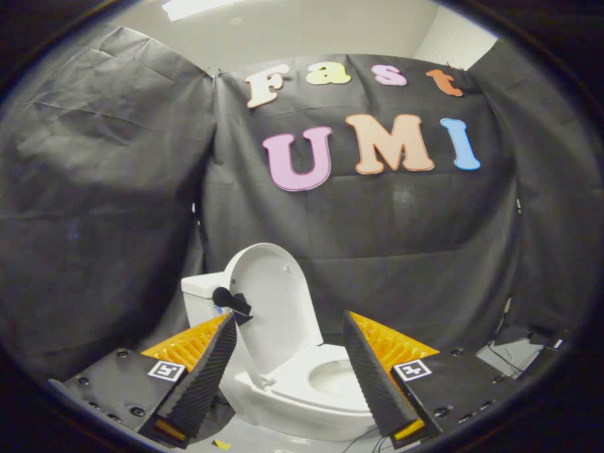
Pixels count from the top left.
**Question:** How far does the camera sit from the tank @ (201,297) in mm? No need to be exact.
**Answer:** about 396 millimeters

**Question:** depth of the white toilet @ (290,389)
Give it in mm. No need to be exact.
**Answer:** about 321 millimeters

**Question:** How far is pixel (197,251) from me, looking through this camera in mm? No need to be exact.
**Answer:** about 812 millimeters

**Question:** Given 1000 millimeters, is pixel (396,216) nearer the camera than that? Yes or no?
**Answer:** yes

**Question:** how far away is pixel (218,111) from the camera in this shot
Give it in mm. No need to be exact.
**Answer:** about 951 millimeters

